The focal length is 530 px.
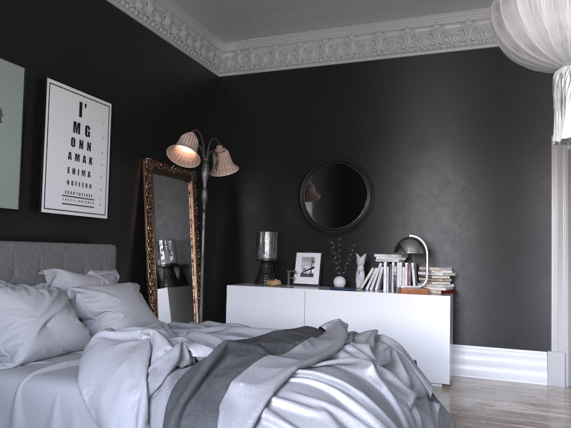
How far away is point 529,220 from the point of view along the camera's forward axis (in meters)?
5.44

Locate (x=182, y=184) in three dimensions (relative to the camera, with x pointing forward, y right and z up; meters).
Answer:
(5.96, -1.16, 0.34)

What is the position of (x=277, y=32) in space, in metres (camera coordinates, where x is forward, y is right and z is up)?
(6.38, -0.10, 2.18)

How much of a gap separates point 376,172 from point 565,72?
342cm

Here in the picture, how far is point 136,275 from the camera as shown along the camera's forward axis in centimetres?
522

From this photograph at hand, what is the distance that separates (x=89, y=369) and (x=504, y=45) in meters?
2.73

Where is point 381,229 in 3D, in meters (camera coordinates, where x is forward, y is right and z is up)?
(5.98, 1.09, -0.17)

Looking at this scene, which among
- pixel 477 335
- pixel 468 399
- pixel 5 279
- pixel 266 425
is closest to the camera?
pixel 266 425

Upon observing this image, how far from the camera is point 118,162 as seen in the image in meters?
4.97

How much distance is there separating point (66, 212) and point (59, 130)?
26.1 inches

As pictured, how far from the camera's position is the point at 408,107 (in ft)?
19.6

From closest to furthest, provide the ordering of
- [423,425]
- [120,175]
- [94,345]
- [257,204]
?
1. [94,345]
2. [423,425]
3. [120,175]
4. [257,204]

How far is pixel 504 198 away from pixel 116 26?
4.24m

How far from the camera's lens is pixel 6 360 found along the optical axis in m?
2.97

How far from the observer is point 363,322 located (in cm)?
531

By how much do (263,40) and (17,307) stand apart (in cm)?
458

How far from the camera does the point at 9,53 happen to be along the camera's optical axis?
3850 millimetres

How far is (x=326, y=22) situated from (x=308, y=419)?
196 inches

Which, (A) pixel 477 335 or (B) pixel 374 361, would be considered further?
(A) pixel 477 335

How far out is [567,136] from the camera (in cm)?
263

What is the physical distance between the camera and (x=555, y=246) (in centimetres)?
531

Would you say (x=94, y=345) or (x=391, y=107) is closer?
(x=94, y=345)
